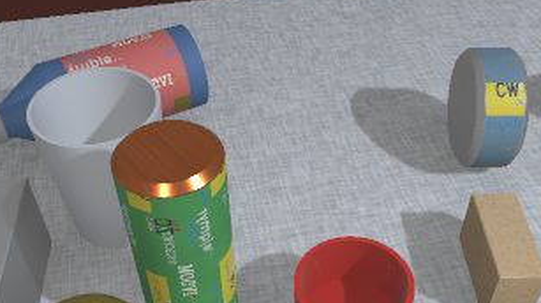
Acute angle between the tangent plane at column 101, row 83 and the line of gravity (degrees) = 3
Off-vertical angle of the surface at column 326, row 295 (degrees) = 89
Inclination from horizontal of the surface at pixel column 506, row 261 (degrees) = 1
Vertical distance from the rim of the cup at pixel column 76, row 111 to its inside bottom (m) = 0.09
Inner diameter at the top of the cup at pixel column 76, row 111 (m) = 0.07
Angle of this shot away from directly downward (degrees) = 48
